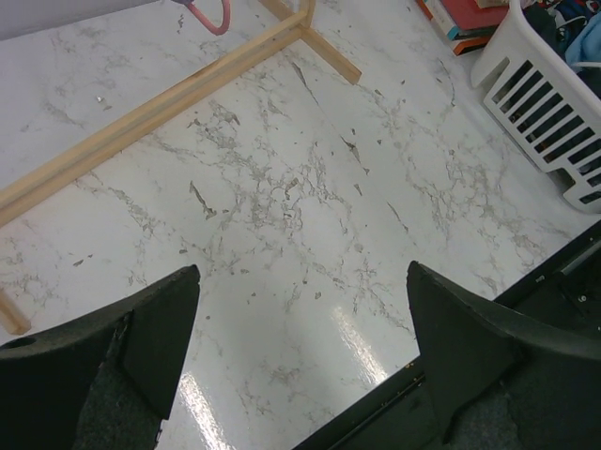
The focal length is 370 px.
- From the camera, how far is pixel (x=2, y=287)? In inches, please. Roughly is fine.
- The camera is 17 inches from pixel (x=2, y=287).
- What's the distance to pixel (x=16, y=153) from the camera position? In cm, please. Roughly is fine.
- 49 centimetres or so.
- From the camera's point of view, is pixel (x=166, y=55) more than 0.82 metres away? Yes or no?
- no
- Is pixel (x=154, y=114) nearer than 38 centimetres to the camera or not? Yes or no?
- no
